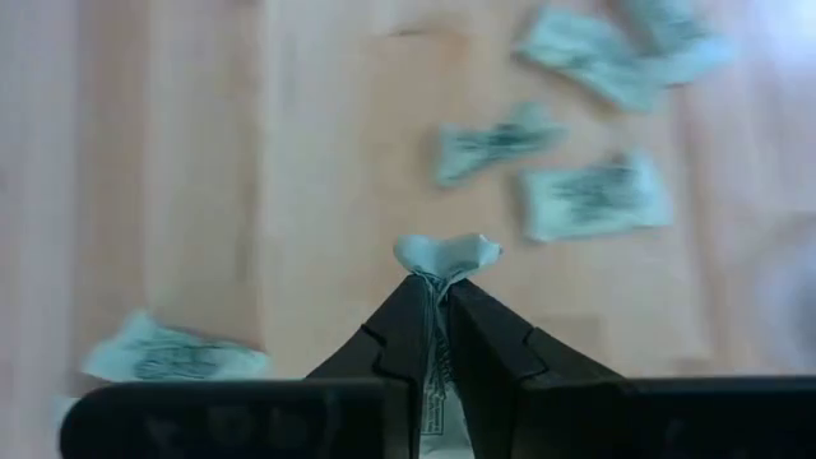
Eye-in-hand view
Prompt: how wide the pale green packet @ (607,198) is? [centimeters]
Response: 2.7 centimeters.

